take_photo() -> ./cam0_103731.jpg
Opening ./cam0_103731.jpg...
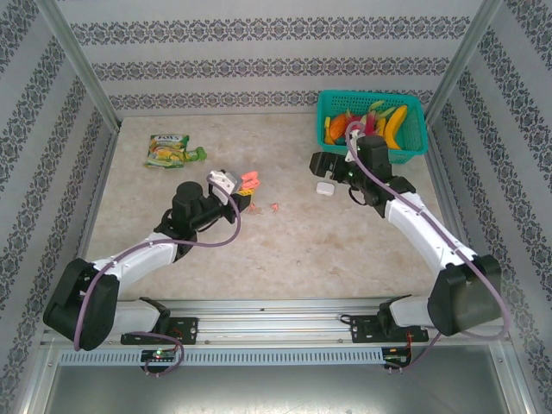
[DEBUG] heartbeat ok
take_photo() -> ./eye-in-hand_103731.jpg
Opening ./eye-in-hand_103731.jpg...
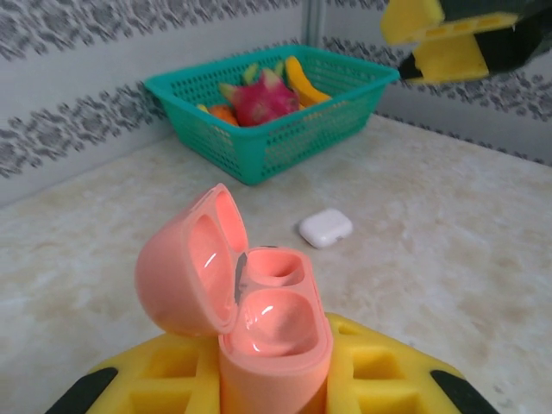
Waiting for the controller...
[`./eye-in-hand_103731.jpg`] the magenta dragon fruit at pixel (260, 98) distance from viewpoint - 50.7 centimeters.
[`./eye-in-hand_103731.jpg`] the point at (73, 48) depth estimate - 43.8 centimeters.
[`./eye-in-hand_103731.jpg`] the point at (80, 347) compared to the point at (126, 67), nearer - The point at (80, 347).
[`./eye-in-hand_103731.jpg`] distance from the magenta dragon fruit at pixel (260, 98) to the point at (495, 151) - 40.3 centimeters.
